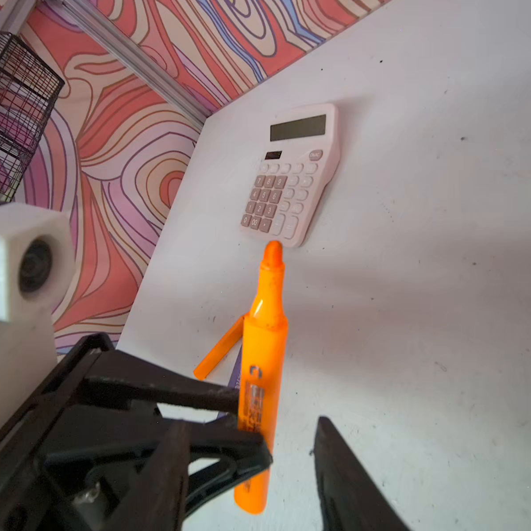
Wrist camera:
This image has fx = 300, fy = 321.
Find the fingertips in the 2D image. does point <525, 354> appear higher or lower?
Higher.
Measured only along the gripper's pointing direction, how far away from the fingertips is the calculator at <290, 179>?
Approximately 28.1 centimeters.
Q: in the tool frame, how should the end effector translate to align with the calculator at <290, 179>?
5.6 centimeters to the right and 1.6 centimeters up.
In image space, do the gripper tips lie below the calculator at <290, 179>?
Yes.
